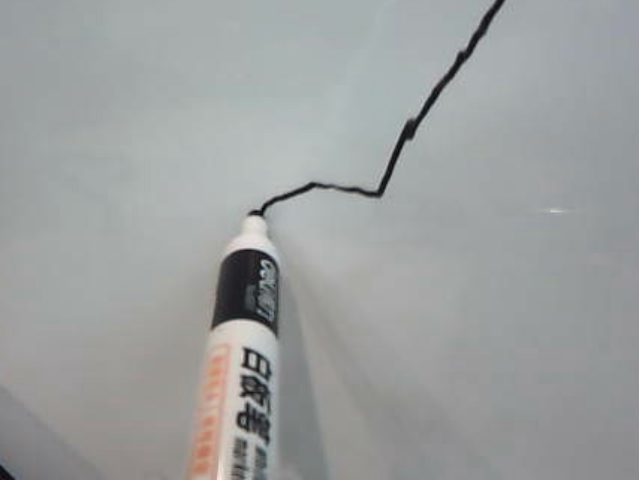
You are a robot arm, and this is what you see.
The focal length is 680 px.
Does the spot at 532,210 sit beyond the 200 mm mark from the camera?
No.
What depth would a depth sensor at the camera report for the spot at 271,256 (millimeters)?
154 mm.
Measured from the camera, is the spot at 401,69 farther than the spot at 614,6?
Yes.
